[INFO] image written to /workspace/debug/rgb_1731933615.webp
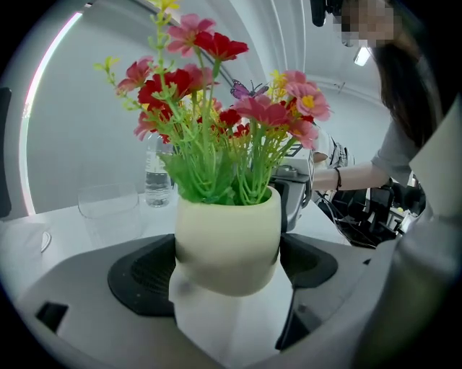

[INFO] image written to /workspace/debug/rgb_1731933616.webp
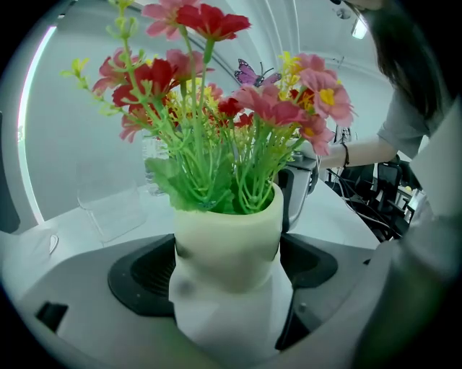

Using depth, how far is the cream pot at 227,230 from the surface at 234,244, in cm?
1.2 cm.

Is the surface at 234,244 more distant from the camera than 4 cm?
Yes.

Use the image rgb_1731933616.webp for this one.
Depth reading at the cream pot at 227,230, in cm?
7.1 cm.

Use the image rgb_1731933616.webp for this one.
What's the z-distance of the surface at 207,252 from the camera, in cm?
7.5 cm.

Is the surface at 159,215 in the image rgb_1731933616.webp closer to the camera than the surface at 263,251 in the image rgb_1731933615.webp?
No.

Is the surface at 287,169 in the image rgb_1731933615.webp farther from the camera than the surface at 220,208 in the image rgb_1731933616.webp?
Yes.

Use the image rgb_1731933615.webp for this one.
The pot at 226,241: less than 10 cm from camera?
Yes.

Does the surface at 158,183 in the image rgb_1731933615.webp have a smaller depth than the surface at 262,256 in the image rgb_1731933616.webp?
No.

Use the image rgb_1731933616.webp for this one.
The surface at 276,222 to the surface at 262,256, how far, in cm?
3.2 cm.

